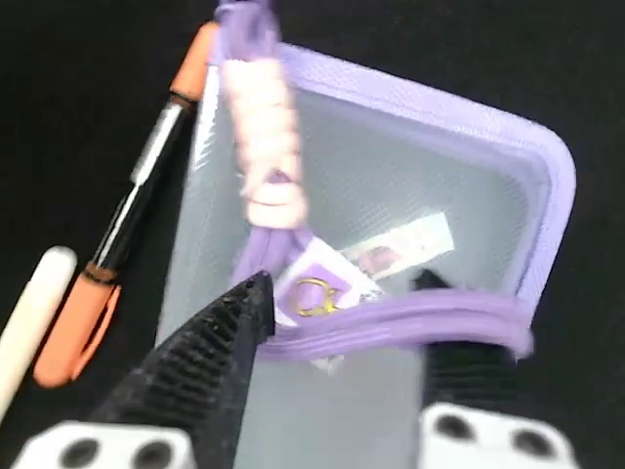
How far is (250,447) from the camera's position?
17.3cm

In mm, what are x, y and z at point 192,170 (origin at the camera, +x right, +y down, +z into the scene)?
(-45, -23, 157)

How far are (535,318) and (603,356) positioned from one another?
0.122 feet

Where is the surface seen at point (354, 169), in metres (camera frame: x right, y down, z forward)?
(0.013, -0.025, 0.165)

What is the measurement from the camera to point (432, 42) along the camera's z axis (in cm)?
16.5

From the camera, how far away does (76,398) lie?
0.16 meters

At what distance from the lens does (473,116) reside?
6.52 inches

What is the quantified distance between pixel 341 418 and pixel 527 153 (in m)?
0.13

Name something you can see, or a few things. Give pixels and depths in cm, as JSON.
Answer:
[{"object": "pouch", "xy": [410, 167], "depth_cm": 16.7}, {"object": "orange pen", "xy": [146, 175], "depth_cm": 15.0}, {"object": "white marker", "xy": [29, 314], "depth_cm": 14.9}]

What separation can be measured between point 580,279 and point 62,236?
7.91 inches

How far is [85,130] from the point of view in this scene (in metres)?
0.15

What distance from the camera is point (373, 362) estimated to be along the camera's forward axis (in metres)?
0.17

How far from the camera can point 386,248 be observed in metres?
0.17

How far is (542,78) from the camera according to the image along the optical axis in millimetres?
172

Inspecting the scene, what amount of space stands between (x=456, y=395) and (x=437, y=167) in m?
0.10
